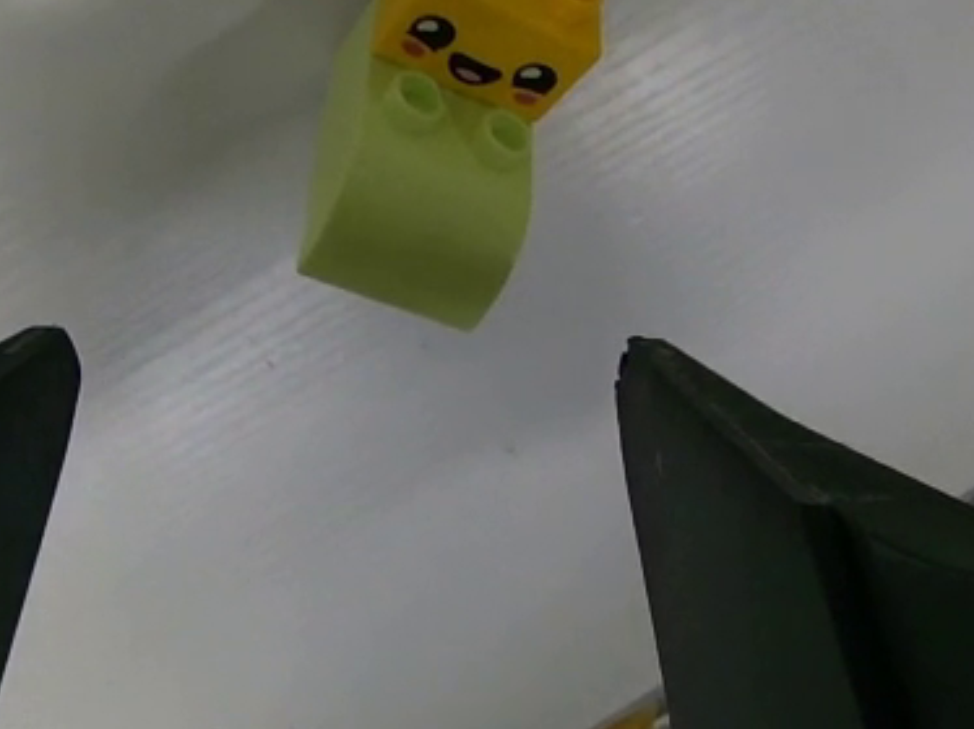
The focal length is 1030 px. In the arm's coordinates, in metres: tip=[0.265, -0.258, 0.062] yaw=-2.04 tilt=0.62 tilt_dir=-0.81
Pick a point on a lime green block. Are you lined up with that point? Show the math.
Lime green block: pixel (417, 214)
Spot straight below the gripper: (283, 253)
Offset right in the picture: about 0.016 m
Offset up in the picture: about 0.018 m
Picture right, in the arm's axes = (cos(yaw), sin(yaw)) = (cos(-2.04), sin(-2.04)) = (-0.452, -0.892)
Picture up, in the arm's axes = (-sin(yaw), cos(yaw)) = (0.892, -0.452)
Move = offset right * picture right + offset up * picture up = 0.016 * (-0.452, -0.892) + 0.018 * (0.892, -0.452) = (0.009, -0.022) m
New position = tip + move = (0.265, -0.258) + (0.009, -0.022) = (0.274, -0.280) m
Distance to move = sqrt(0.009^2 + (-0.022)^2) = 0.024 m
Lined up (within 0.02 m)? 0.024 >= 0.02, so no
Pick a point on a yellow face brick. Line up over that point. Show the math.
Yellow face brick: pixel (483, 14)
Spot straight below the gripper: (283, 253)
Offset right in the picture: about 0.027 m
Offset up in the picture: about 0.047 m
Picture right, in the arm's axes = (cos(yaw), sin(yaw)) = (cos(-2.04), sin(-2.04)) = (-0.452, -0.892)
Picture up, in the arm's axes = (-sin(yaw), cos(yaw)) = (0.892, -0.452)
Move = offset right * picture right + offset up * picture up = 0.027 * (-0.452, -0.892) + 0.047 * (0.892, -0.452) = (0.030, -0.045) m
New position = tip + move = (0.265, -0.258) + (0.030, -0.045) = (0.295, -0.303) m
Distance to move = sqrt(0.030^2 + (-0.045)^2) = 0.054 m
Already lined up (within 0.02 m)? 0.054 >= 0.02, so no
